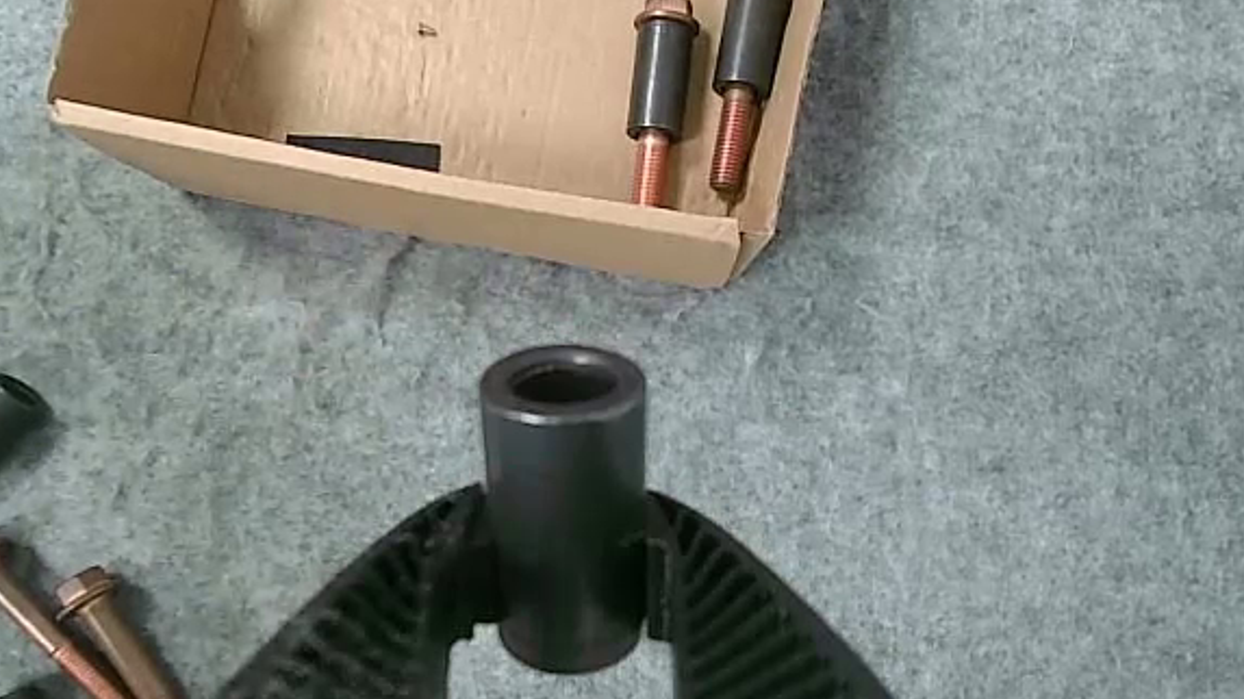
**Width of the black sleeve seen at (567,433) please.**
I'd estimate 2.0 cm.

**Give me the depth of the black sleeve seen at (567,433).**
Around 11.7 cm.

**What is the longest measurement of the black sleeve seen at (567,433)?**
About 4.4 cm, I think.

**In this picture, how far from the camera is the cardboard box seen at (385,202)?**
Close to 27.7 cm.

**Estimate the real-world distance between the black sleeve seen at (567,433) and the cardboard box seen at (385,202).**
Estimated: 18.0 cm.

